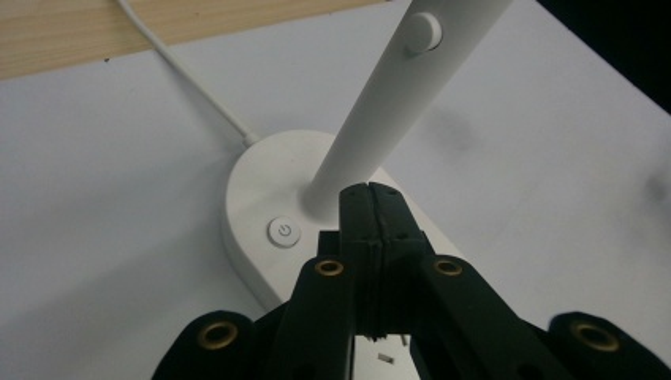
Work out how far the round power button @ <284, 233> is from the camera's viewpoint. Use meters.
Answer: About 0.167m.
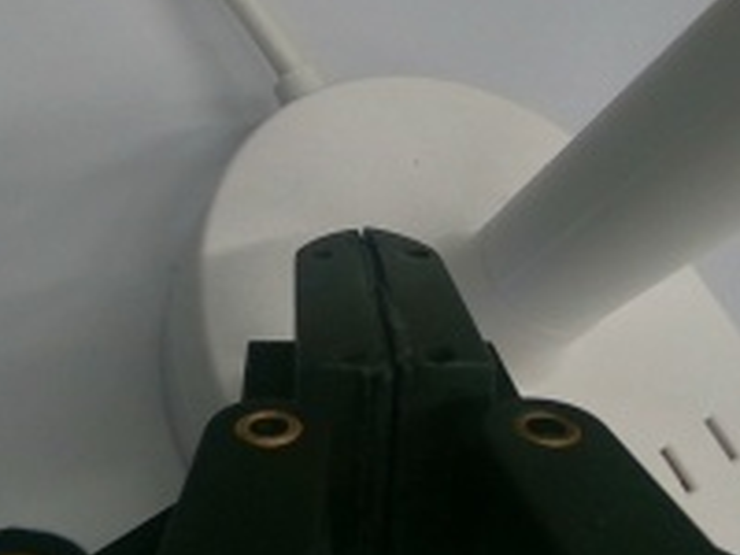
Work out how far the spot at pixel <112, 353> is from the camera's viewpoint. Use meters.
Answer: About 0.140m.
